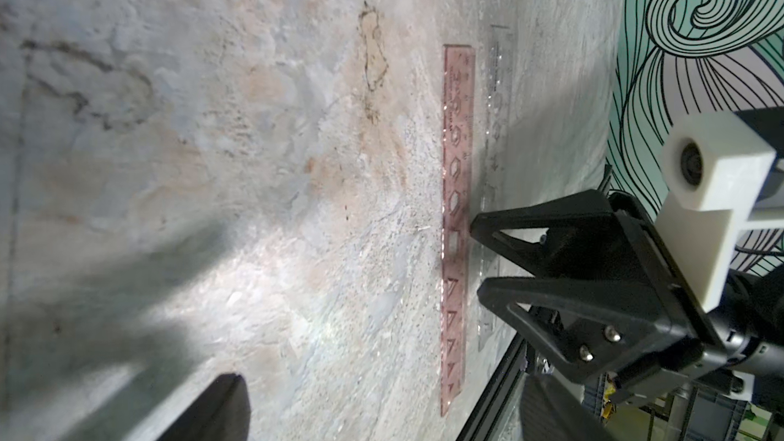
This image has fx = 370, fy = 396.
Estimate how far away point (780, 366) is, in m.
0.200
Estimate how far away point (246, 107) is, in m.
0.104
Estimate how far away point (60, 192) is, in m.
0.075
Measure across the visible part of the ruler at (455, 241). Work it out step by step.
Real span ≈ 20.9 cm
Edge pixels: (453, 399), (459, 46)
Apparent span = √((459 − 453)² + (399 − 46)²) = 353 px
